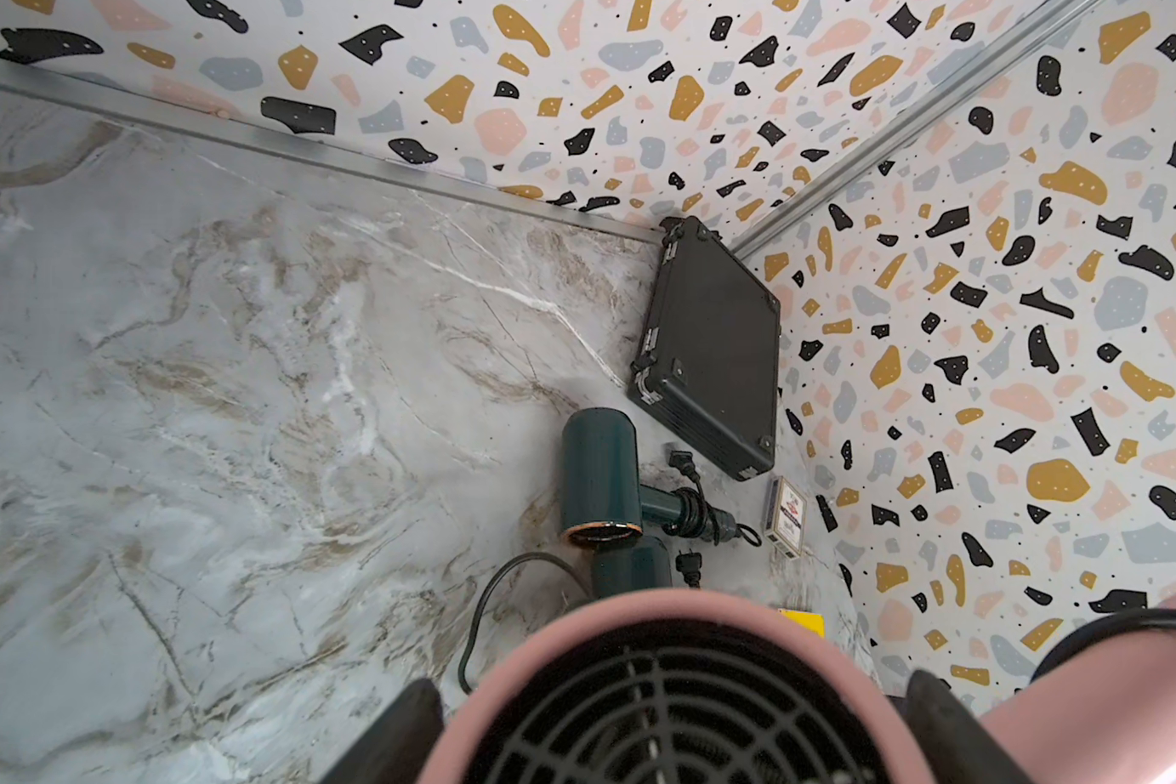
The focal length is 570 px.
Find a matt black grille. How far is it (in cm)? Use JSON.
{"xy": [679, 752], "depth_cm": 7.0}
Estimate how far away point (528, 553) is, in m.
0.504
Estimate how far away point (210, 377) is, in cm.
38.4
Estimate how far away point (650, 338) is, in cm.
66.8
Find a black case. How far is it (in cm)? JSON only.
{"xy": [708, 352], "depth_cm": 69.7}
